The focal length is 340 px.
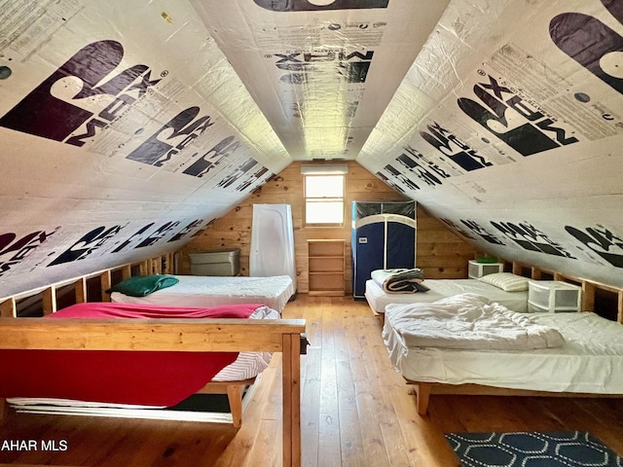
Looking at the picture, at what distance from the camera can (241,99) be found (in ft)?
6.76

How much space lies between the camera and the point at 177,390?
193 centimetres

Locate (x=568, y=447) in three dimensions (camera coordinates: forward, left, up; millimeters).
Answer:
(1952, -1461, -1212)

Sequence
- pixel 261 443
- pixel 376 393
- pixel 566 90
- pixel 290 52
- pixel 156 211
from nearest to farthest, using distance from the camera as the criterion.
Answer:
pixel 566 90 → pixel 290 52 → pixel 261 443 → pixel 376 393 → pixel 156 211

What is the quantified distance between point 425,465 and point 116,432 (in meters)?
1.83

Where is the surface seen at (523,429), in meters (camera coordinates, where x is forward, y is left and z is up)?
(2.12, -1.30, -1.21)

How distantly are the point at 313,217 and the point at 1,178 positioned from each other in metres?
4.27

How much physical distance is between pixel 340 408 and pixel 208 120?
2061 millimetres

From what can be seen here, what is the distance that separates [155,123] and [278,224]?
10.6 ft

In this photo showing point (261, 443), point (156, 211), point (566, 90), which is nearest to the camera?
point (566, 90)

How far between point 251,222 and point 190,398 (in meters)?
3.31

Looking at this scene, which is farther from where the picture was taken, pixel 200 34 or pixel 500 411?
pixel 500 411

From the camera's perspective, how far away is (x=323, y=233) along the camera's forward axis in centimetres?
540

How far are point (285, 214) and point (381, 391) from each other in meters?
2.91

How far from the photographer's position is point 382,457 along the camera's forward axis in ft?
6.15

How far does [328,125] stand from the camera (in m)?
2.91

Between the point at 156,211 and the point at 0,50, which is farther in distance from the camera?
the point at 156,211

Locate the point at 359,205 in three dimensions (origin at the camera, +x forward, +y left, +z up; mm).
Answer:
(4820, -675, 389)

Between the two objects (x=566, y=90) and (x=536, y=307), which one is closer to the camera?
(x=566, y=90)

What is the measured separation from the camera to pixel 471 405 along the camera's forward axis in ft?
7.88

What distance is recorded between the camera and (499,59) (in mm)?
1308

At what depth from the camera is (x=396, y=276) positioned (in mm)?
3807

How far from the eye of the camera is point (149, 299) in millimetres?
3490
